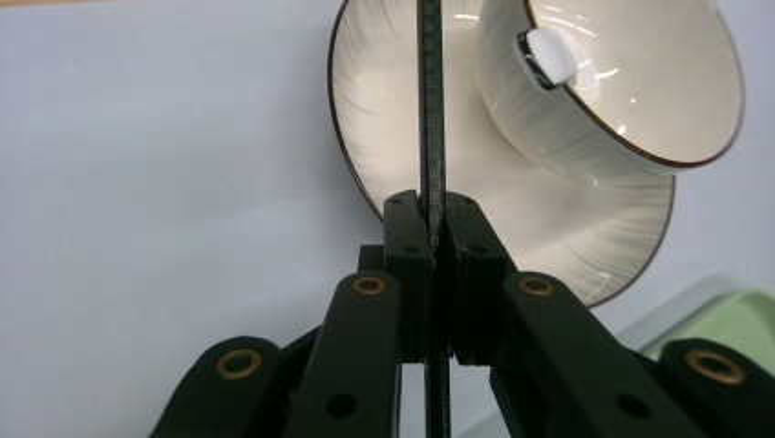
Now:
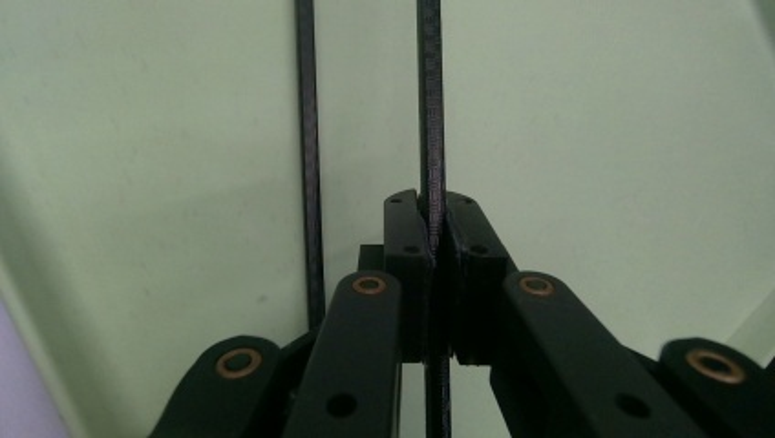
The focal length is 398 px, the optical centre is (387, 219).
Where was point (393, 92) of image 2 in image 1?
out of view
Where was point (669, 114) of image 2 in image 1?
out of view
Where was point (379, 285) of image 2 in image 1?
on the gripper
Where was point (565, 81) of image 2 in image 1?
out of view
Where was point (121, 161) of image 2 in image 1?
out of view
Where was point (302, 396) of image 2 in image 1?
on the gripper
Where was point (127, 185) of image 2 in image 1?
out of view
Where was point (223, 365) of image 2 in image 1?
on the gripper
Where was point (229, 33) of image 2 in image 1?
out of view
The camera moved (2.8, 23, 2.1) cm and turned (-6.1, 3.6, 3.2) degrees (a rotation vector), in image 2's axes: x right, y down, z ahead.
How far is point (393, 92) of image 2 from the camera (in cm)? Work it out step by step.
In image 1: out of view, so can't triangulate
Depth ~ 13.5 cm
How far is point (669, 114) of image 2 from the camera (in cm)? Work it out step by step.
In image 1: out of view, so can't triangulate
Depth ~ 19.4 cm
